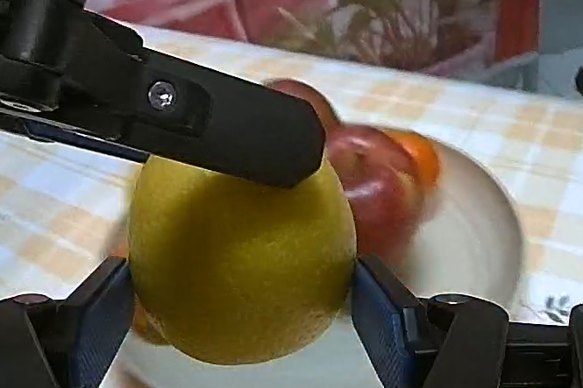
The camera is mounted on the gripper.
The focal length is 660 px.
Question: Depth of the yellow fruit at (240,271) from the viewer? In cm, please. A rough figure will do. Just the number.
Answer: 12

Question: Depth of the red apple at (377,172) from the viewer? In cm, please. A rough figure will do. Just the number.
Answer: 27

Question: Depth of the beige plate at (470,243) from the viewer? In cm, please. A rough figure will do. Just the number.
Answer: 29

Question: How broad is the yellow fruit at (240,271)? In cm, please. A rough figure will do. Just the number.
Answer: 5

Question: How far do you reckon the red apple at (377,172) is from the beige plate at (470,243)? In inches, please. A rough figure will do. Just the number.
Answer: 3

